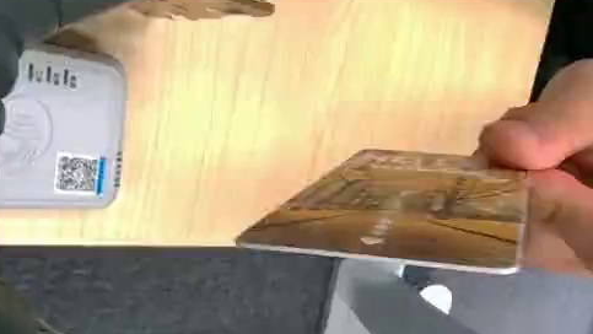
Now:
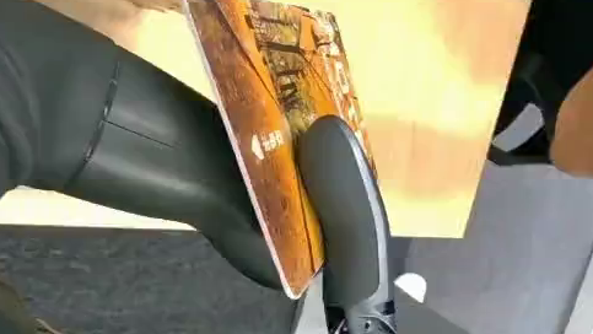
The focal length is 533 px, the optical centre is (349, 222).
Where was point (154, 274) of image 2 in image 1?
[176, 292]
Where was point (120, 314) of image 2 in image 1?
[144, 333]
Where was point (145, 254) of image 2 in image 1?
[167, 272]
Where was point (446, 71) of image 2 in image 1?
[468, 74]
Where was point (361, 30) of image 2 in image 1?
[379, 33]
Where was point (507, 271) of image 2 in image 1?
[534, 281]
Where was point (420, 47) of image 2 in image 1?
[441, 49]
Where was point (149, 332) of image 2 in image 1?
out of view
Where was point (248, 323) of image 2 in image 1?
out of view
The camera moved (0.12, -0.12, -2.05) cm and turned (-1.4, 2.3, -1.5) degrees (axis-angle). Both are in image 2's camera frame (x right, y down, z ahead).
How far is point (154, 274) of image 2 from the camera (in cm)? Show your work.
Same point in image 1: (176, 292)
Lens distortion: small
Without the rotation = (176, 292) rotated by (1.4, -2.3, 1.5) degrees = (151, 275)
Shift in x = 151 - 154 = -3 px, too small to triangulate
Estimated depth: about 127.3 cm
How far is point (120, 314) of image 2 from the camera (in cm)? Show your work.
Same point in image 1: (144, 333)
Lens distortion: small
Without the rotation = (144, 333) rotated by (1.4, -2.3, 1.5) degrees = (117, 315)
Shift in x = 117 - 120 = -3 px, too small to triangulate
Estimated depth: about 124.7 cm
